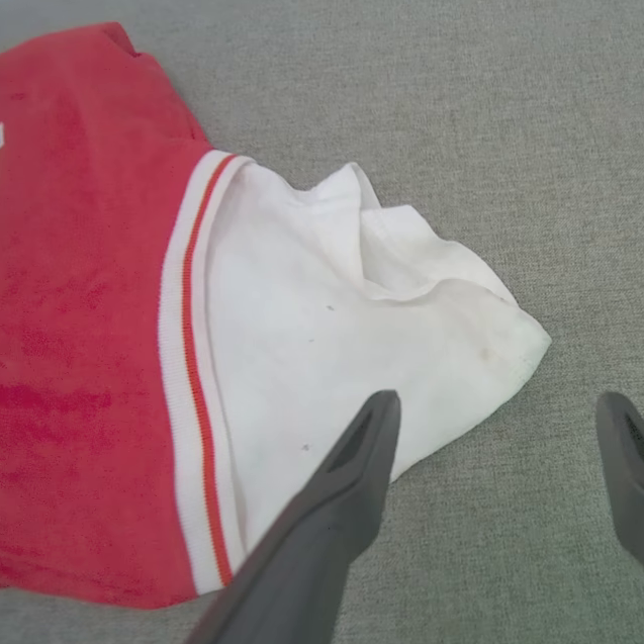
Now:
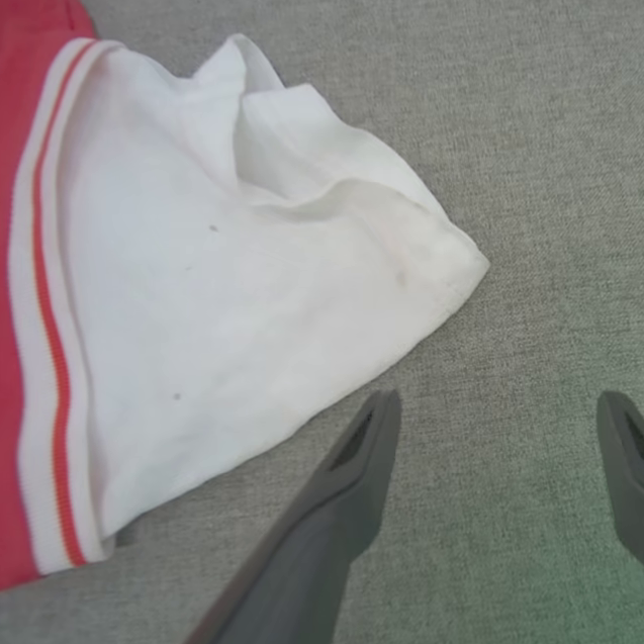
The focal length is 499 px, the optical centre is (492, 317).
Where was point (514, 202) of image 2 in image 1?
[552, 309]
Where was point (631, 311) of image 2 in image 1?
out of view
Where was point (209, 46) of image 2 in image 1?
[303, 162]
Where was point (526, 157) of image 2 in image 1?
[563, 271]
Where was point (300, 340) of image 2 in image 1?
hidden
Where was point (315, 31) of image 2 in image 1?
[392, 155]
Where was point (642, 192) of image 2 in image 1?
out of view
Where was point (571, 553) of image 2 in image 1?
[594, 606]
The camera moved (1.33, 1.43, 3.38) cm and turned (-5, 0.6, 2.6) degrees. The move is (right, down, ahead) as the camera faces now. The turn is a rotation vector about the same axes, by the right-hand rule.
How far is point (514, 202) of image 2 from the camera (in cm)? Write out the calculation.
Match in image 1: (552, 309)
Lens distortion: small
With the camera's turn undone = (552, 309) rotated by (5, -0.6, -2.6) degrees = (546, 263)
Shift in y = 263 − 202 = 61 px
Pixels from centre = 263 − 317 = -54 px
Depth = (focal length × move down − pixels from centre × move ahead) / shift = (499 × 1.43 − (-54) × 3.38) / 61 = (713.57 − (-182.52)) / 61 = 896.09 / 61 = 14.7 cm
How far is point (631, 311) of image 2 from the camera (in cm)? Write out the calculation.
Match in image 1: out of view, so can't triangulate
Estimated depth ≈ 13.7 cm
